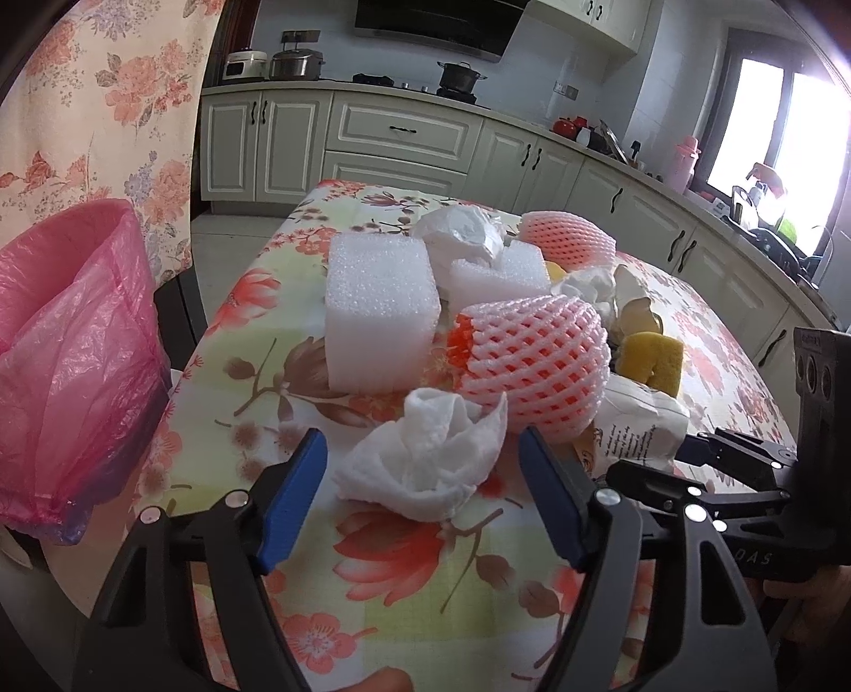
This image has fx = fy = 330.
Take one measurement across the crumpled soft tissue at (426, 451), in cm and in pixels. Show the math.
True span ≈ 4.2 cm
Edges: (395, 421), (472, 495)
Span in pixels = √((472 - 395)² + (495 - 421)²) = 107 px
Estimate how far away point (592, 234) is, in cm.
34.0
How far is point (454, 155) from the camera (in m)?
1.440
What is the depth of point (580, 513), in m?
0.069
